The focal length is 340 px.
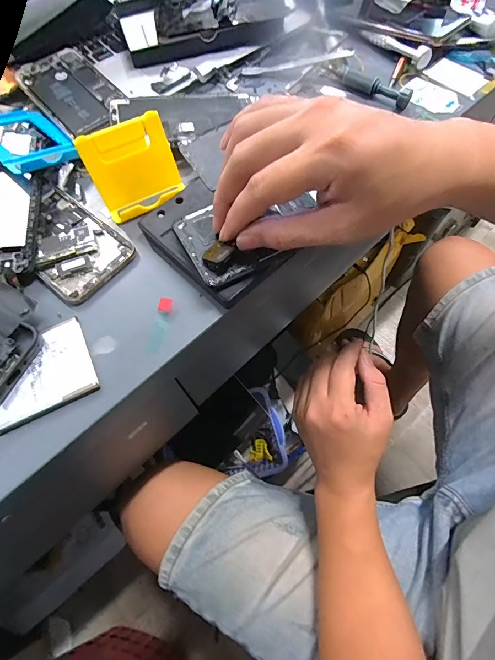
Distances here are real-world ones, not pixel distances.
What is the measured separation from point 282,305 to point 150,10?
0.510 meters

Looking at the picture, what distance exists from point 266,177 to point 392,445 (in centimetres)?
88.9

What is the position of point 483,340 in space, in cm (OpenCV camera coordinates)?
(31.6, 1.4, 45.9)

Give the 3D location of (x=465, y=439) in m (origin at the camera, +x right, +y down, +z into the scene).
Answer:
(0.293, 0.148, 0.461)

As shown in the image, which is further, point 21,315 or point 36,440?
point 21,315

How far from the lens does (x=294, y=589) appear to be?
0.347 metres

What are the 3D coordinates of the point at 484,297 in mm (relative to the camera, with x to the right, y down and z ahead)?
(322, -44, 466)

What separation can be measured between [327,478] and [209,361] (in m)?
0.421

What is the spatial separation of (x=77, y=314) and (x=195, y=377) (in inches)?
18.26

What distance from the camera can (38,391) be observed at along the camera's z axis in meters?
0.236

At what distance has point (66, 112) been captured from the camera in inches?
13.56

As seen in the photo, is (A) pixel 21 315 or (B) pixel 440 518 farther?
(B) pixel 440 518

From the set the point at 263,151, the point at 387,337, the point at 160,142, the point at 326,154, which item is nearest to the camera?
the point at 326,154

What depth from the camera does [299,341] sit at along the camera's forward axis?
30.68 inches

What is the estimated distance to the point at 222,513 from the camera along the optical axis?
381 millimetres

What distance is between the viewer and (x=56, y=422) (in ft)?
0.747

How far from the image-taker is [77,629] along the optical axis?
30.52 inches

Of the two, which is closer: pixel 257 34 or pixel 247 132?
pixel 247 132

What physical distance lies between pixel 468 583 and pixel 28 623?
0.871 m

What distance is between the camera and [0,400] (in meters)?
0.229

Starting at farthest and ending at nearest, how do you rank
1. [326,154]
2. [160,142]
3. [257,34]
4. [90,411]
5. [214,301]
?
[257,34], [160,142], [214,301], [90,411], [326,154]

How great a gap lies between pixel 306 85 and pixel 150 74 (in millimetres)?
171

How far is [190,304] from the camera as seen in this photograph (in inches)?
10.57
